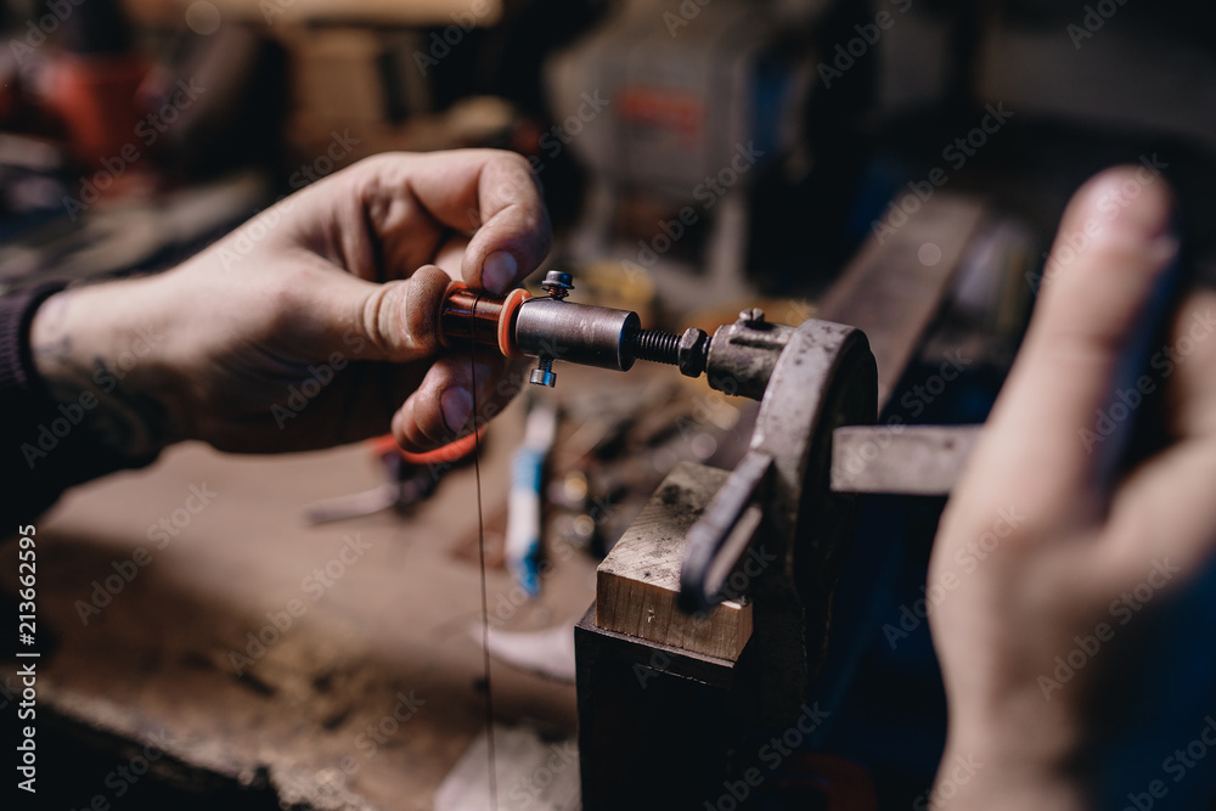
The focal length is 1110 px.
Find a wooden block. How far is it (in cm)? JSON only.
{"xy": [657, 574], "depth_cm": 33.6}
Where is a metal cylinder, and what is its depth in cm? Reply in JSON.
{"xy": [575, 332], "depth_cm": 35.7}
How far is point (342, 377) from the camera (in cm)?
48.4
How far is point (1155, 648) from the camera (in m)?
0.251
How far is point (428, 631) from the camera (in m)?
0.482
